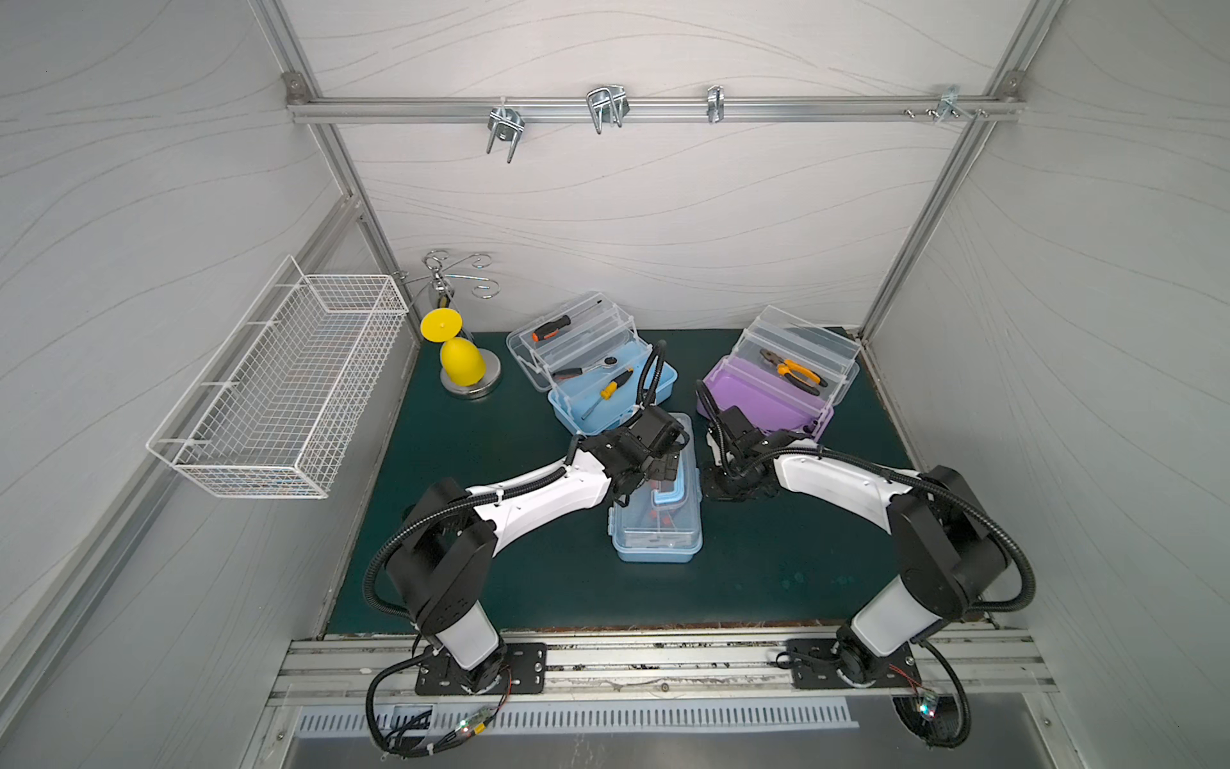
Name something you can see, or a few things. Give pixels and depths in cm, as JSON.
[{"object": "right metal bracket hook", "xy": [950, 103], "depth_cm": 78.5}, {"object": "wire hook rack", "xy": [437, 279], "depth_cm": 91.7}, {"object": "aluminium crossbar rail", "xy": [300, 107], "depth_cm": 77.8}, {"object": "white wire basket", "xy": [289, 402], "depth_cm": 70.0}, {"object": "small metal clamp", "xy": [715, 109], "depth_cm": 79.8}, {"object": "yellow cone on metal stand", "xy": [467, 370], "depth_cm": 97.1}]
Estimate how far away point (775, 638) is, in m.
0.790
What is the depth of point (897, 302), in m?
1.159
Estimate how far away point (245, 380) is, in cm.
65.0
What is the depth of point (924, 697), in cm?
73.1
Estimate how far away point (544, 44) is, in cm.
76.6
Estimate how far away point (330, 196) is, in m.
0.889
